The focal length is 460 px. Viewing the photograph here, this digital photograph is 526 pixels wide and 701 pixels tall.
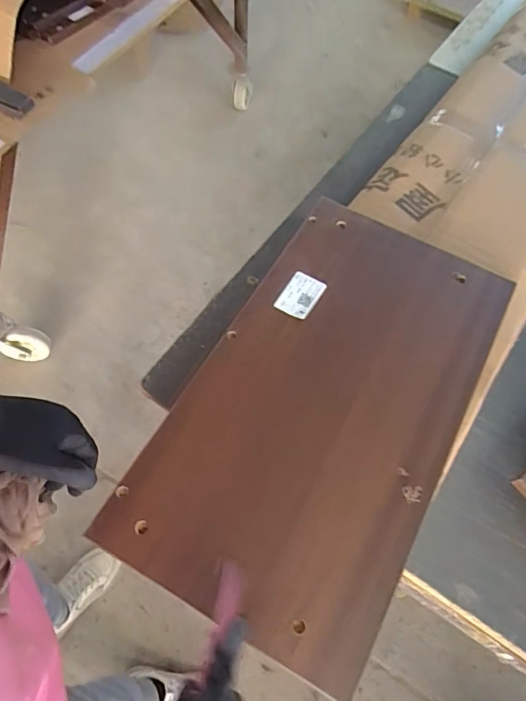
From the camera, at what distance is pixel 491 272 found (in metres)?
0.582

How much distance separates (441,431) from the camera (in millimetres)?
473

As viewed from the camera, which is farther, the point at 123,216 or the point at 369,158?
the point at 123,216

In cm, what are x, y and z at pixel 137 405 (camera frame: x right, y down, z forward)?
(-35.6, 15.7, 130.0)

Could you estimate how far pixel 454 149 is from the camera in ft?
2.384

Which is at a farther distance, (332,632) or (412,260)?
(412,260)

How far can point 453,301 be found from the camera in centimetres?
55.0

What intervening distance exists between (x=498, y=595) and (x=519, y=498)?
113 millimetres

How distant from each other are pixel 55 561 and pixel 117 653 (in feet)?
0.873

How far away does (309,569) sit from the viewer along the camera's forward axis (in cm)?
40.7

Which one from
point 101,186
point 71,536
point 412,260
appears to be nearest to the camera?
point 412,260

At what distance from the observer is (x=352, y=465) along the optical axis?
45.8cm

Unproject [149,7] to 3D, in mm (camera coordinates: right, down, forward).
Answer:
(-275, -831, 1151)

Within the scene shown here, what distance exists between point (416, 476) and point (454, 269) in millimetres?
280

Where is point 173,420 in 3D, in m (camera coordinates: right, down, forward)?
(-0.093, 0.073, 0.478)

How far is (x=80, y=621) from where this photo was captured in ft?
3.419

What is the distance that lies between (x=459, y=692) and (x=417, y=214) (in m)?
1.046

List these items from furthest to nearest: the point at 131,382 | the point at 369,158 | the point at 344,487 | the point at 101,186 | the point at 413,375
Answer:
the point at 101,186, the point at 131,382, the point at 369,158, the point at 413,375, the point at 344,487

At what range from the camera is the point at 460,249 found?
0.607 meters

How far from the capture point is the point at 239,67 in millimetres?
1753

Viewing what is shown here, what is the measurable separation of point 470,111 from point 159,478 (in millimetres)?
790

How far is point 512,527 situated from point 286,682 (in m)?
0.758

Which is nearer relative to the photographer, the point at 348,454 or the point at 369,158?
the point at 348,454
